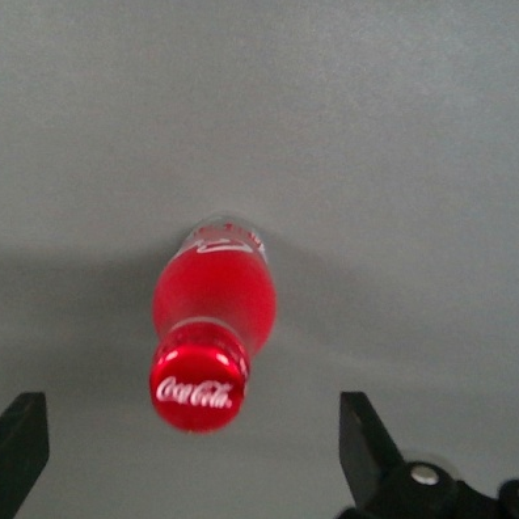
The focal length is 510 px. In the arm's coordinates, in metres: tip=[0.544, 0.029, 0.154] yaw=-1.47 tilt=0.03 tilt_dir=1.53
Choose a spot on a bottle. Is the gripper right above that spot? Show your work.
Bottle: pixel (215, 290)
Going straight down, the gripper lands at: (187, 402)
Gap right in the image ~ 0.008 m
Gap up in the image ~ 0.025 m
Image right, in the arm's axes = (cos(yaw), sin(yaw)) = (cos(-1.47), sin(-1.47)) = (0.101, -0.995)
Image up, in the arm's axes = (-sin(yaw), cos(yaw)) = (0.995, 0.101)
Move = gap right * image right + gap up * image up = 0.008 * (0.101, -0.995) + 0.025 * (0.995, 0.101) = (0.026, -0.005) m
Goal = tip + move = (0.544, 0.029) + (0.026, -0.005) = (0.570, 0.024) m
Distance to move = sqrt(0.026**2 + (-0.005)**2) = 0.026 m
Lined up (within 0.02 m)? 0.026 >= 0.02, so no
